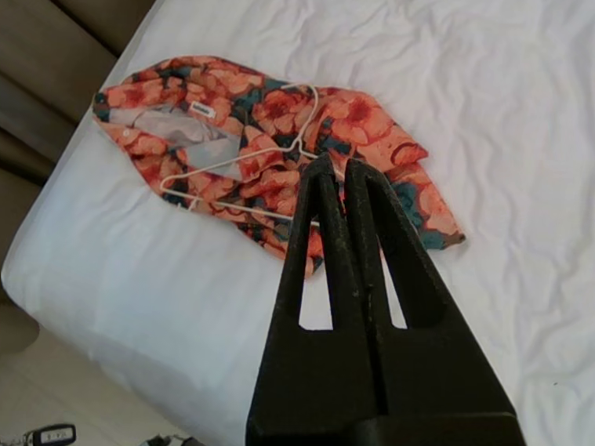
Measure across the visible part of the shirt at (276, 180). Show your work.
Real size: about 27.8 cm
Opposite edges: (261, 246), (300, 84)
Size in the image = sqrt((300 - 261)^2 + (246 - 84)^2) = 167 px
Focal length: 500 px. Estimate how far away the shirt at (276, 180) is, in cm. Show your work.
Distance from the camera = focal length * real size / size in the image = 500 * 27.8 / 167 = 83.2 cm
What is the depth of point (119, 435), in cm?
145.2
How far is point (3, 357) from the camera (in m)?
1.641
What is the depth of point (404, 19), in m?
0.840
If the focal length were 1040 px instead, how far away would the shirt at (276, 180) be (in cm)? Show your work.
Distance from the camera = focal length * real size / size in the image = 1040 * 27.8 / 167 = 173.1 cm
